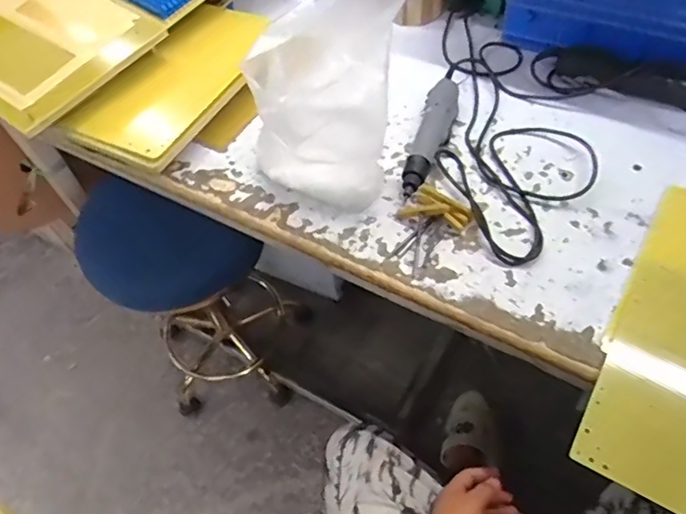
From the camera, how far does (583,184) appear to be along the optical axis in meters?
0.654

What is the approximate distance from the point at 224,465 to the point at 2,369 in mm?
752

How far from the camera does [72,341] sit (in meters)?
1.471

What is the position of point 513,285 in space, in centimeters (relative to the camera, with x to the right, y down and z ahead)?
(18.7, 3.1, 59.0)

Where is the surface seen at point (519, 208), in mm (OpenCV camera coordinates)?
(213, -59, 648)

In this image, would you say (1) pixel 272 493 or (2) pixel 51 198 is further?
(1) pixel 272 493

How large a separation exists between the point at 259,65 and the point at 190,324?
943 mm

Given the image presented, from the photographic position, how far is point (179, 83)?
84.2 centimetres

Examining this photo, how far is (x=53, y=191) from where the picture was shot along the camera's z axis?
1.062m

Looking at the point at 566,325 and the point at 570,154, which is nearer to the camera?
the point at 566,325

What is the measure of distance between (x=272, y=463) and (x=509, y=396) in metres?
0.562

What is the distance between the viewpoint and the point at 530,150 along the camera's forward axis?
27.10 inches

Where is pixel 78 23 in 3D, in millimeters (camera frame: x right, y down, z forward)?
(-377, -334, 778)

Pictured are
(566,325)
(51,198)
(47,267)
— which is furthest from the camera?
(47,267)

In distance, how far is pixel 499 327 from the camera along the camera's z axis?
0.568m

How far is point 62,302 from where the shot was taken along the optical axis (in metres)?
1.512

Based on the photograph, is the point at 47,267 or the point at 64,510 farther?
the point at 47,267

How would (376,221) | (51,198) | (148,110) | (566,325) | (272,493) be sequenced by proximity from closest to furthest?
(566,325) → (376,221) → (148,110) → (51,198) → (272,493)

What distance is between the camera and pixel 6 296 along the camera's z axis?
156.2 centimetres

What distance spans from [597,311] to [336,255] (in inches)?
11.49

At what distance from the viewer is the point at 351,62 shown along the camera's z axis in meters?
0.581

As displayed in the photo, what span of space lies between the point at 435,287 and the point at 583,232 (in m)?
0.188

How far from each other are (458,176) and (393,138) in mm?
113
